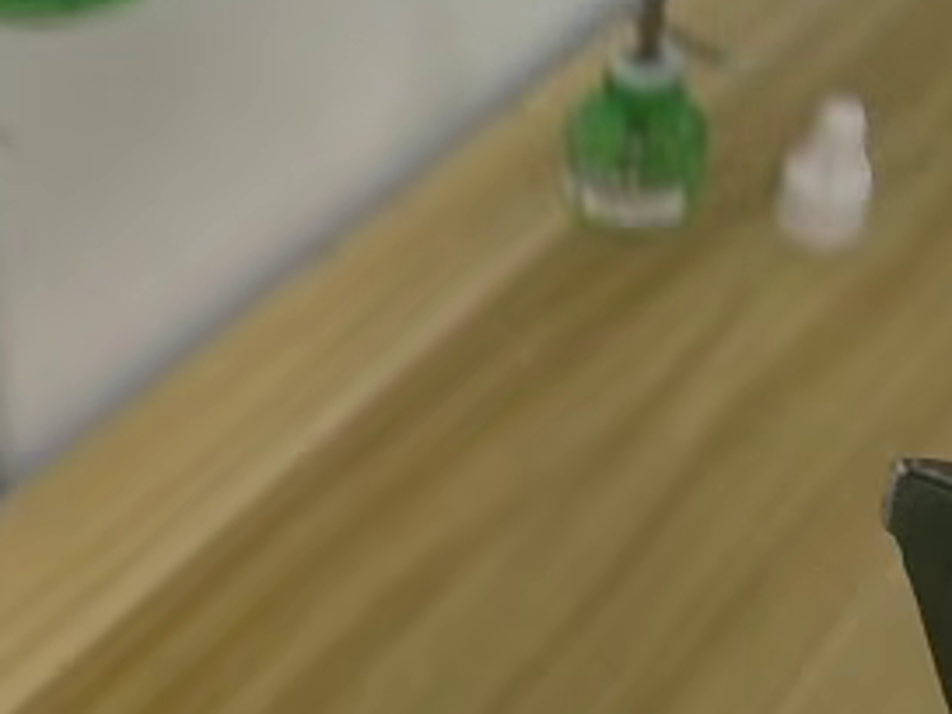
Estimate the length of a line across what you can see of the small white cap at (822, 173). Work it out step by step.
Real span ≈ 2.7 cm
Edges: (782, 173), (873, 173)
Span in pixels = 873 − 782 = 91 px
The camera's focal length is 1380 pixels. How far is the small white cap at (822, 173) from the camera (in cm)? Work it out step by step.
Distance from the camera = focal length × real span ÷ span in pixels = 1380 × 2.7 ÷ 91 = 40.9 cm
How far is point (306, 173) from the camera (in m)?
0.421
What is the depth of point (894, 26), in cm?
52.1
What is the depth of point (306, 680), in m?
0.351
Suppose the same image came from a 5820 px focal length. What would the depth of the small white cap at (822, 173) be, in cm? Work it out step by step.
Distance from the camera = focal length × real span ÷ span in pixels = 5820 × 2.7 ÷ 91 = 172.7 cm
